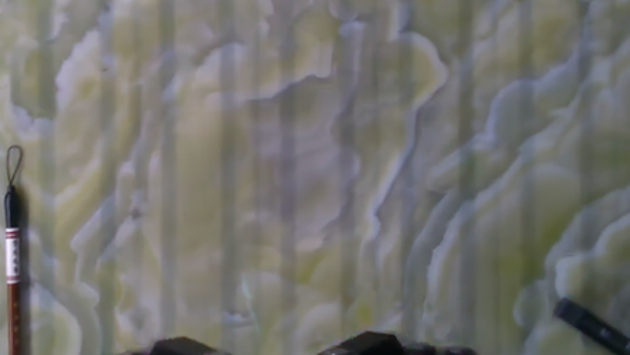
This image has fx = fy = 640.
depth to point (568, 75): 43.7 cm
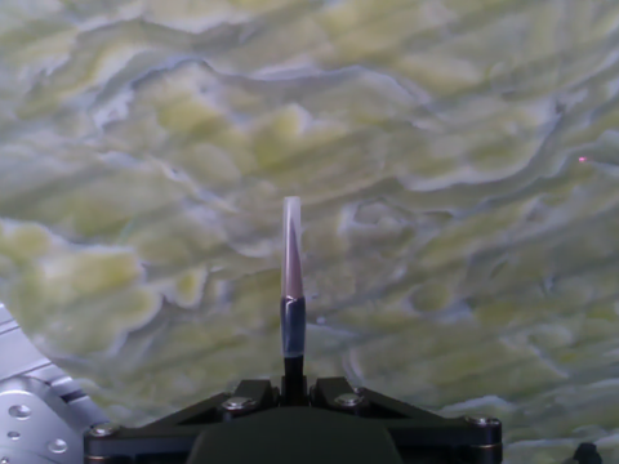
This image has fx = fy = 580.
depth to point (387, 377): 46.2 cm
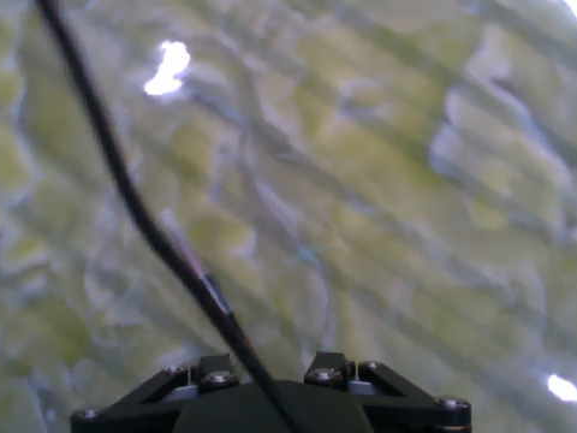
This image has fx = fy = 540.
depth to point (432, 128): 28.7 cm
